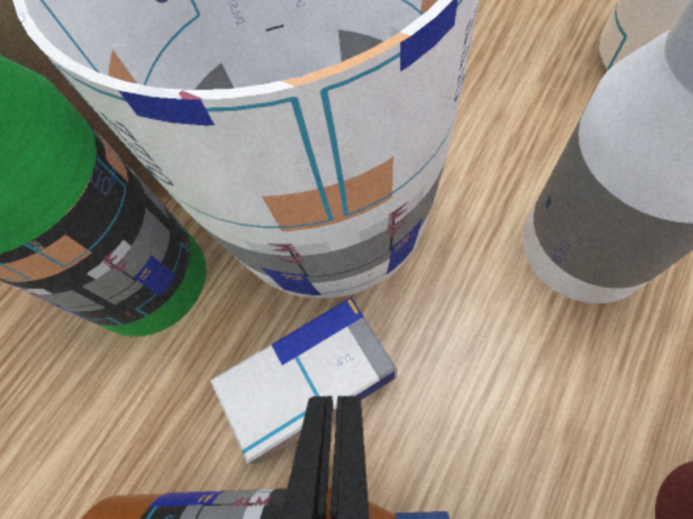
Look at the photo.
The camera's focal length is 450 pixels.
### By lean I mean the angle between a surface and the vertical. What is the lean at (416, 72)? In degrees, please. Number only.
0

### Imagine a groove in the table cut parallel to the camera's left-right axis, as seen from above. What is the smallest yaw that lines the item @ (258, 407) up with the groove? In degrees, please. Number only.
30

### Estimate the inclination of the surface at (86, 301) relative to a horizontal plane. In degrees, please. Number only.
90

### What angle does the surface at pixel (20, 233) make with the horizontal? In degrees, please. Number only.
90

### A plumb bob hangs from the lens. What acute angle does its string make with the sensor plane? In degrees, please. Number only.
65

